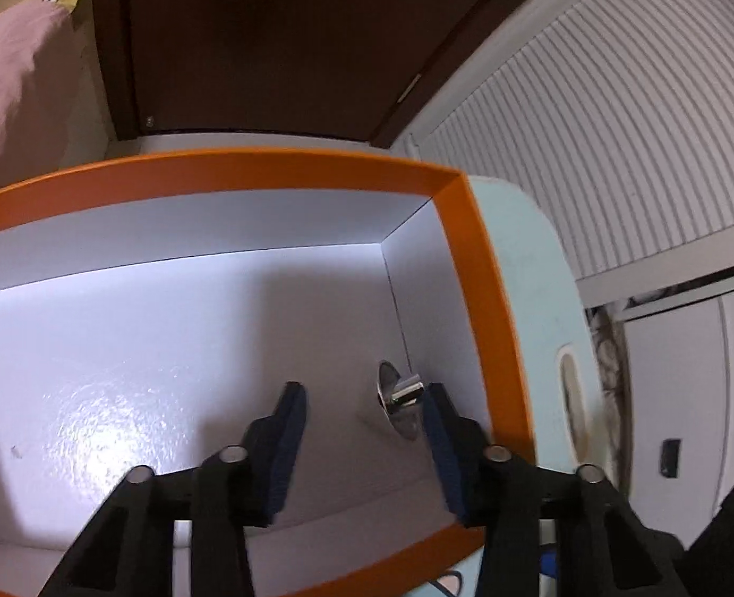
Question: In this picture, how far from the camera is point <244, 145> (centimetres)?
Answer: It's about 77.2 centimetres away.

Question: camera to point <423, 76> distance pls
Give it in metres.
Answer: It's about 0.656 metres away.

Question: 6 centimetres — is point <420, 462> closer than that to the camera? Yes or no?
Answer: No

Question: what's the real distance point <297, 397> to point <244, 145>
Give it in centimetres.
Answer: About 86.3 centimetres, straight-line.

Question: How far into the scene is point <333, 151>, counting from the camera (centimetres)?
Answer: Somewhere near 9.1 centimetres.

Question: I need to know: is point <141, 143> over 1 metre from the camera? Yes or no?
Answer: No

